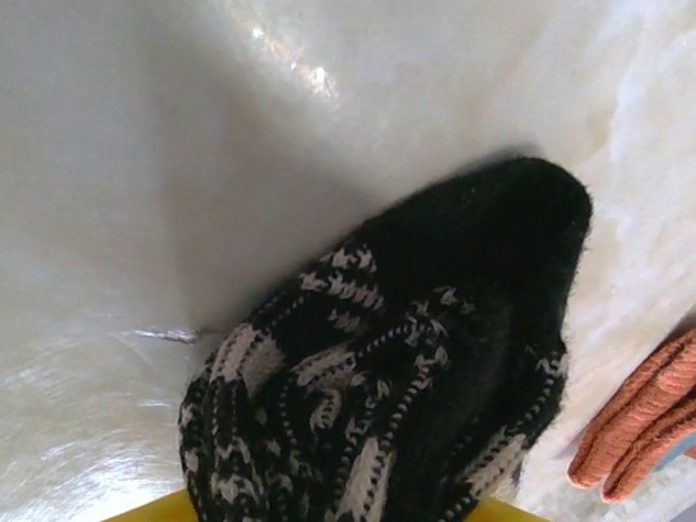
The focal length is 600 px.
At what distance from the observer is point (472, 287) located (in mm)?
91

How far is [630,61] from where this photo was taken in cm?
9.3

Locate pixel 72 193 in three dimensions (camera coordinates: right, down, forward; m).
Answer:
(-0.029, -0.007, 0.063)

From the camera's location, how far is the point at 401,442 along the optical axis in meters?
0.074

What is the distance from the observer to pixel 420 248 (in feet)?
0.289

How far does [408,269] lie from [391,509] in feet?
0.112

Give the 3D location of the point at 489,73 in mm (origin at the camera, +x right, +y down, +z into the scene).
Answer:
(18, -24, 81)

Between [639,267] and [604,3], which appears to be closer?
[604,3]

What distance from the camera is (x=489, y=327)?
8.4cm

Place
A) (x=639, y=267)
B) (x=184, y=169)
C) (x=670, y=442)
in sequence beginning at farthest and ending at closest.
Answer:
(x=670, y=442) > (x=639, y=267) > (x=184, y=169)

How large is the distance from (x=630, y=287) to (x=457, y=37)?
0.101 m

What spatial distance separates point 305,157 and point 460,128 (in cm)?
2.4

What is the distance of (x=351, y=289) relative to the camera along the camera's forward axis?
0.086 metres

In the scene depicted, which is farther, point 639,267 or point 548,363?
point 639,267

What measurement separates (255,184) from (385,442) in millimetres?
35

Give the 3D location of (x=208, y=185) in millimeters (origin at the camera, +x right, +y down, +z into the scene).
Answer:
(-17, -9, 71)

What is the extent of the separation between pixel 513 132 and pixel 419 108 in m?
0.020

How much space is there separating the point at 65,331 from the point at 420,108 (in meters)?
0.054

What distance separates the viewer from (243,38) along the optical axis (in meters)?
0.061

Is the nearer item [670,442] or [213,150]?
[213,150]

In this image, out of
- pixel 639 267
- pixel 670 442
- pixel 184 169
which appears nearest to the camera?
pixel 184 169

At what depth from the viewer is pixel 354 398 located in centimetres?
8.2

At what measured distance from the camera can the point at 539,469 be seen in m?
0.225
